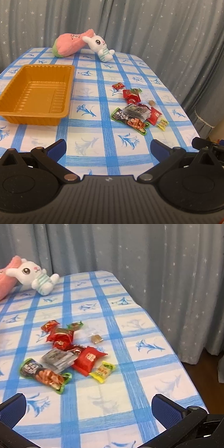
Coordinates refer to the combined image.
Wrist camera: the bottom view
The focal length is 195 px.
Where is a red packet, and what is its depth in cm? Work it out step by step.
Position in the image: (88, 360)
Endpoints: (77, 371), (97, 350)
Apparent span = √((97 - 77)² + (371 - 350)²) = 29 px
True span ≈ 5.9 cm
Distance from the camera = focal length · true span / apparent span = 195 · 5.9 / 29 = 39.7 cm
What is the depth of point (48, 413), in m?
0.31
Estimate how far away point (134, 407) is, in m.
0.30
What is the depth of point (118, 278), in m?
0.99
